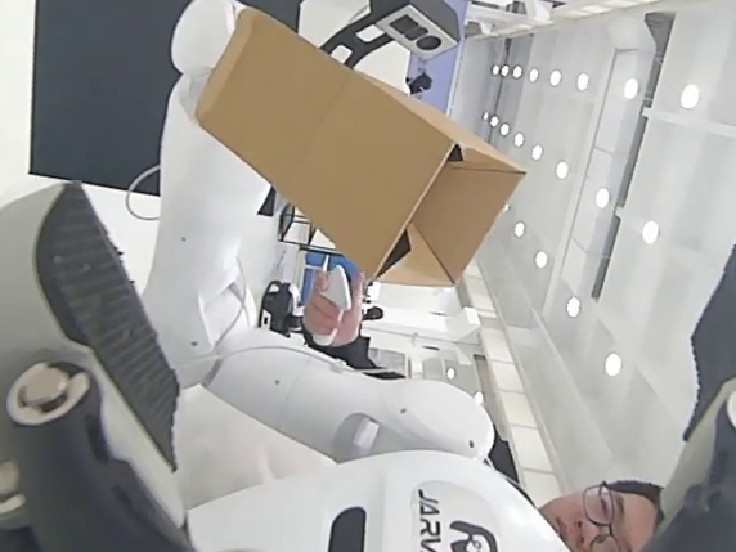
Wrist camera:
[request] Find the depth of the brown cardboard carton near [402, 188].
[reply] 29.9 centimeters
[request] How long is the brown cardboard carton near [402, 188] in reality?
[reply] 19.1 centimeters
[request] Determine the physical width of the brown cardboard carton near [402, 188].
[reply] 8.1 centimeters
